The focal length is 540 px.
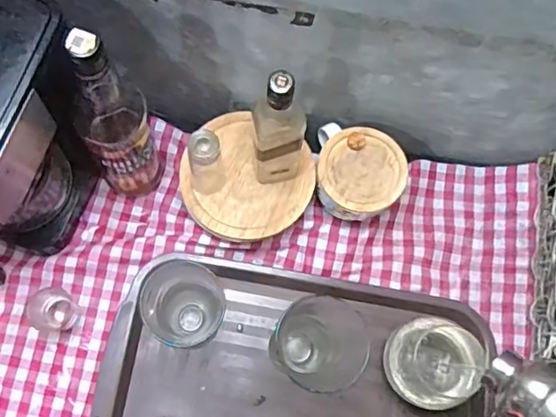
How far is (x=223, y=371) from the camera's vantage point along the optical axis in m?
0.610

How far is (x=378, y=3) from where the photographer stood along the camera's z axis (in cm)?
46.6

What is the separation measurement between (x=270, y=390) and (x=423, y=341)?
6.84 inches

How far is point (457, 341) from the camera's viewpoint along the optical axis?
0.588m

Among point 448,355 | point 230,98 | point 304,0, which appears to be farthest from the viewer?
point 230,98

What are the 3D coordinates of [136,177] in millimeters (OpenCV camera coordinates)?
(-167, -37, 623)

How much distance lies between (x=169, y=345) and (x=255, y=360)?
9.9 cm

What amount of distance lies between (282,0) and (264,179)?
8.09 inches

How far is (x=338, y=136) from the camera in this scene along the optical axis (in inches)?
24.41

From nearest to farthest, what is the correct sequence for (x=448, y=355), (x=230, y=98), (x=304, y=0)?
(x=304, y=0), (x=448, y=355), (x=230, y=98)

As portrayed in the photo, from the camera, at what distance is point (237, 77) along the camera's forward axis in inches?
23.54

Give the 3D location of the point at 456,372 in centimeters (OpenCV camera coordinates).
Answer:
(18.3, 17.0, 59.0)

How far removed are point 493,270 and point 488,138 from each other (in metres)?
0.154

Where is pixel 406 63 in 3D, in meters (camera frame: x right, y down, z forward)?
(0.123, -0.141, 0.542)

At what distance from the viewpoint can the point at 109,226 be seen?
639 mm

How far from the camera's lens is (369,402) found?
0.614 metres

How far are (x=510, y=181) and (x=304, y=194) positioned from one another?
0.826 ft

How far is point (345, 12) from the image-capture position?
483 millimetres

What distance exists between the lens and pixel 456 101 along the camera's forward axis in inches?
23.33

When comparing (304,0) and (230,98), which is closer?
(304,0)

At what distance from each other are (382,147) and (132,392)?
1.275 feet

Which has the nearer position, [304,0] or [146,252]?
[304,0]

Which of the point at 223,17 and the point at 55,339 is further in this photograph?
the point at 55,339
